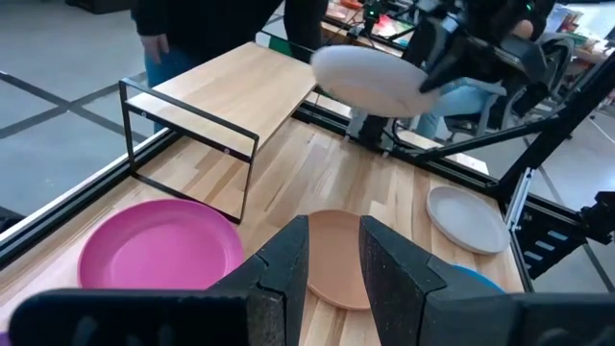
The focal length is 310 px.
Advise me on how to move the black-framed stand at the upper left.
Grip the frame and keep it level.
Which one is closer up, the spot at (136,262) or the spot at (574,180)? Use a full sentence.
For the spot at (136,262) versus the spot at (574,180), closer to the camera is the spot at (136,262).
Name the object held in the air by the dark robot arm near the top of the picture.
It is a white plate, slightly blurred.
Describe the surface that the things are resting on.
A light wooden tabletop with strip-like grain.
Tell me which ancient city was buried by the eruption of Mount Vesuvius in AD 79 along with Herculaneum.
Pompeii was buried by that eruption.
